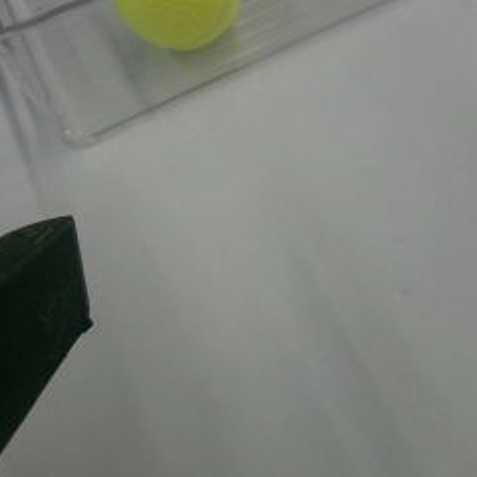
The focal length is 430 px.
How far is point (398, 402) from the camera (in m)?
0.18
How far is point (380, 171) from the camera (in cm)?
21.8
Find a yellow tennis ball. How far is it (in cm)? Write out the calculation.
Pixel: (179, 24)
Edges: (130, 24), (229, 24)
Size in pixels = 229 - 130 = 99 px
True size ≈ 5.2 cm
Distance from the camera = focal length × true size / size in pixels = 430 × 5.2 / 99 = 22.6 cm
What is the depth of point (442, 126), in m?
0.23
